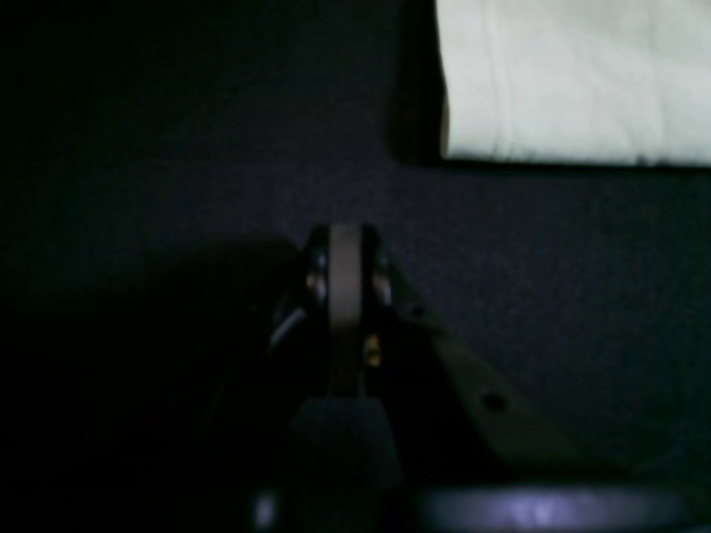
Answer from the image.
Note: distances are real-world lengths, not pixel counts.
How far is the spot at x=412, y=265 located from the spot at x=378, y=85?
2.5 inches

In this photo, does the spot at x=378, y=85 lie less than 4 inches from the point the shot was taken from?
no

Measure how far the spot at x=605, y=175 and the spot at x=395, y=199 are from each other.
2.6 inches

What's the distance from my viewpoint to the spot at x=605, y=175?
5.1 inches

